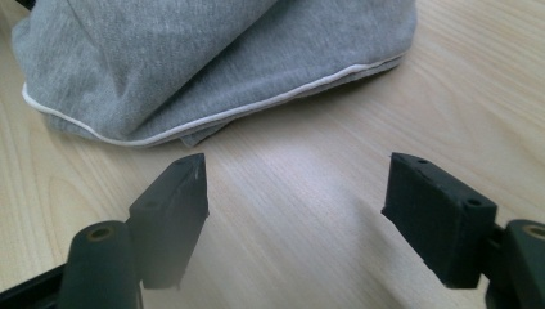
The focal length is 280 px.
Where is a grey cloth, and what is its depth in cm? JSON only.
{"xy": [147, 71], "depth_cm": 12.1}
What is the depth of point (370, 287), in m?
0.11
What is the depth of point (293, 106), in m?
0.15
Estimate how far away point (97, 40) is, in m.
0.13
